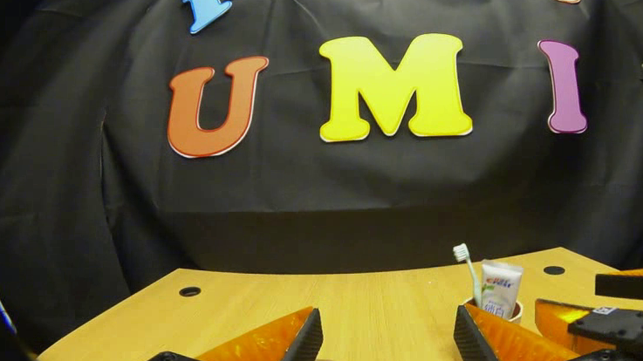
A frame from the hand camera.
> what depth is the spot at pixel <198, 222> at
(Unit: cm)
62.0cm
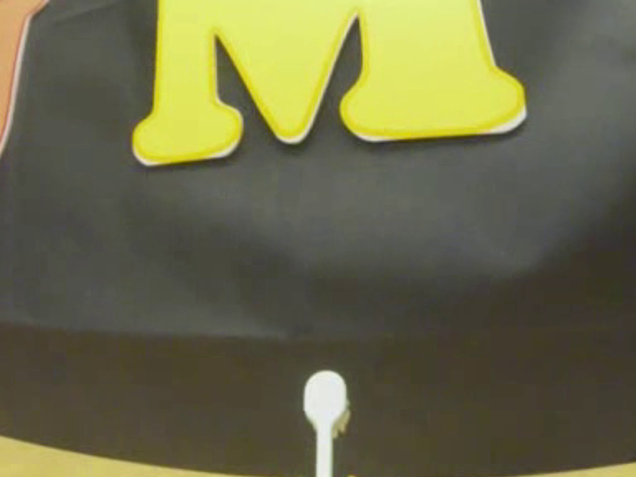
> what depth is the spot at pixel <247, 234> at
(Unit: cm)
45.2cm
